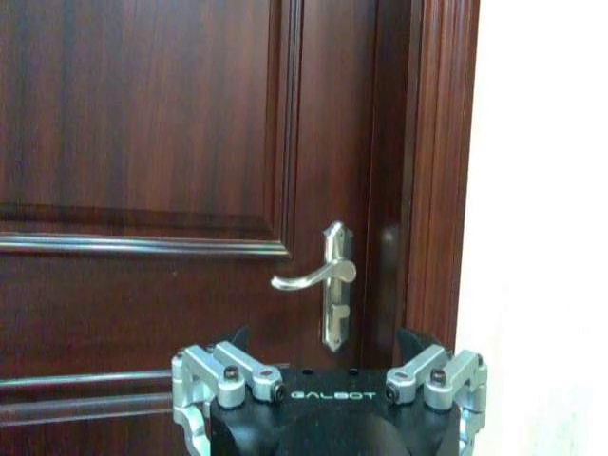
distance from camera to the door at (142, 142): 0.39 metres
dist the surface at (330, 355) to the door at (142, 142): 0.33 metres
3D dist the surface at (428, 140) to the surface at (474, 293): 0.16 metres
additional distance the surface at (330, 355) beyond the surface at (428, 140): 0.10 metres
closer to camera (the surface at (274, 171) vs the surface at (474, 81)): the surface at (474, 81)
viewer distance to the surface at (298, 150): 0.43 metres
